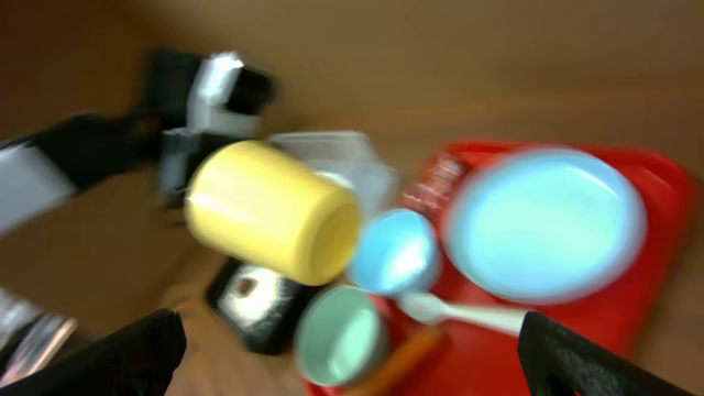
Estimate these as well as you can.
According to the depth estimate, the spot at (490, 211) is 440 mm from the camera.
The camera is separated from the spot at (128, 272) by 831 mm.
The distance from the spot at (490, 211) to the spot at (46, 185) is 450 mm.
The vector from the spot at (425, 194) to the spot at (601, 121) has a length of 229 mm.
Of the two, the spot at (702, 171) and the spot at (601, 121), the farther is the spot at (601, 121).
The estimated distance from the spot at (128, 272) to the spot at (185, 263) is 131 mm.
